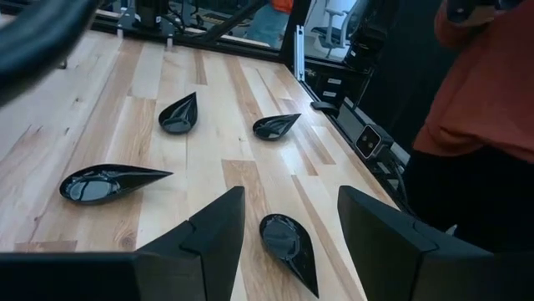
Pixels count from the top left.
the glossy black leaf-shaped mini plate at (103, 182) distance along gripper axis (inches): 5.3
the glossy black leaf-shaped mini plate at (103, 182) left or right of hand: left
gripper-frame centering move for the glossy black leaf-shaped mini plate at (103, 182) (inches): 6.7 to the left; 2.3 down
